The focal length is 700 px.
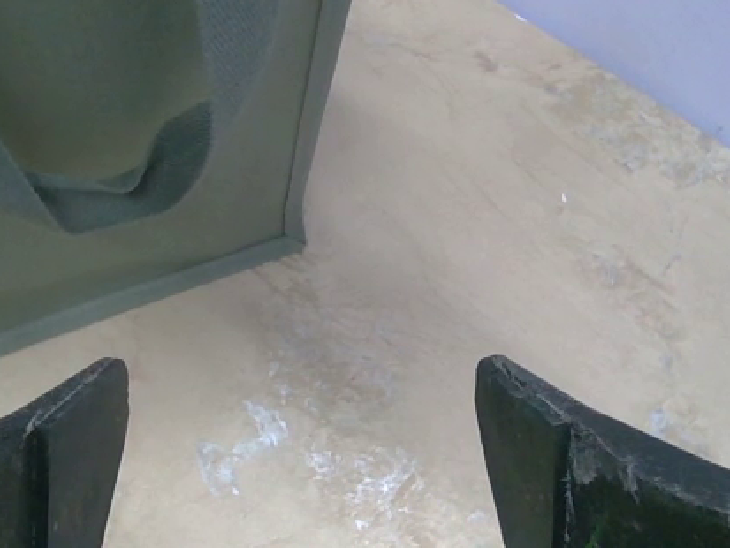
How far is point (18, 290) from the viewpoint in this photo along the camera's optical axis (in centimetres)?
36.7

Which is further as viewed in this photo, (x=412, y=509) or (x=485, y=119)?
(x=485, y=119)

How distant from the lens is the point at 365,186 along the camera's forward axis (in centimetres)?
50.4

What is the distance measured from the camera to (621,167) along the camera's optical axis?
0.560 metres

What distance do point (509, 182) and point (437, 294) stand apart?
116mm

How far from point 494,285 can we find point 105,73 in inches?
12.15

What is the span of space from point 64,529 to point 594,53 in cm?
60.4

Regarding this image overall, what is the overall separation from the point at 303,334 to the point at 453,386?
100mm

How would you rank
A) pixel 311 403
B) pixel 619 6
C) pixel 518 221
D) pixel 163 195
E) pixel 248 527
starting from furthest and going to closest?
pixel 619 6
pixel 518 221
pixel 311 403
pixel 248 527
pixel 163 195

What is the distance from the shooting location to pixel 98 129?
276 mm

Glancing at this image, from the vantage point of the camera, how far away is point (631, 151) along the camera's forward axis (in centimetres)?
57.0

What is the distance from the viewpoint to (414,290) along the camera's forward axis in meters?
0.471

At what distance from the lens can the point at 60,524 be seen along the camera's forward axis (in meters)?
0.104

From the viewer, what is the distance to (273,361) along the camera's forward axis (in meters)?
0.427

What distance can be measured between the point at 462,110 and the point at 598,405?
246mm

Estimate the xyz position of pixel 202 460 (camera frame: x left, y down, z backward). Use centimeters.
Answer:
(9.4, 10.7, -39.0)

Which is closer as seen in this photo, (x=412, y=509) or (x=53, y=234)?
(x=53, y=234)

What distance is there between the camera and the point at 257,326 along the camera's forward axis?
436 mm

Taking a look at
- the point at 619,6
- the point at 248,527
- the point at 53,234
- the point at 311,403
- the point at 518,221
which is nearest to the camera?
the point at 53,234

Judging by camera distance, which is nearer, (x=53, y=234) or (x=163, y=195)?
(x=163, y=195)

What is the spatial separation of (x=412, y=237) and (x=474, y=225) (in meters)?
0.049

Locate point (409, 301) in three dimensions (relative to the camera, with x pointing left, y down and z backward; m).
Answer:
(-0.029, 0.019, -0.466)

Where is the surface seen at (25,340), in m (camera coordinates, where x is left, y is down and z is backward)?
(0.203, 0.040, -0.399)
